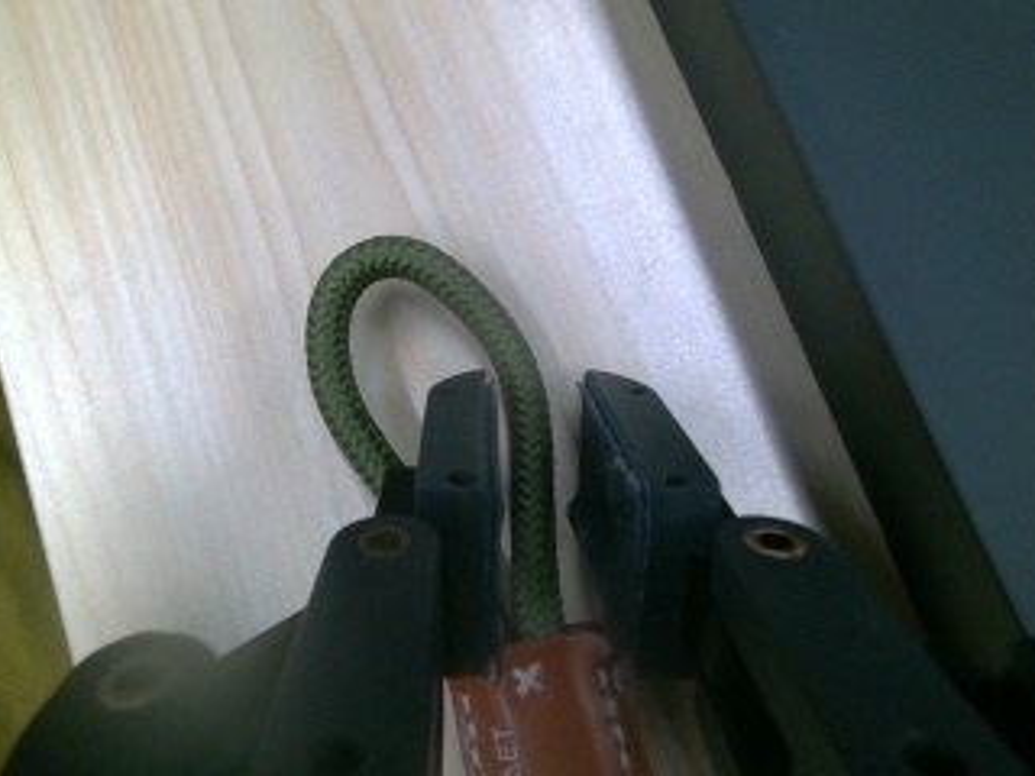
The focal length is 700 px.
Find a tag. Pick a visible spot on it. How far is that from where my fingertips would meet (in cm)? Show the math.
Where the fingertips would meet: pixel (529, 441), depth ≈ 11.2 cm
Tag: pixel (544, 719), depth ≈ 8.1 cm
Forward = object depth − fingertip depth = 8.1 − 11.2 = -3.1 cm
Right of the fingertips ≈ -0.1 cm
Down from the fingertips ≈ 3.0 cm
Distance = √(forward² + right² + down²) = √((-3.1)² + (-0.1)² + 3.0²) = 4.3 cm
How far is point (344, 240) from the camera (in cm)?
12.4
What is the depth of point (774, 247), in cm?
11.1
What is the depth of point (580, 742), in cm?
8.0
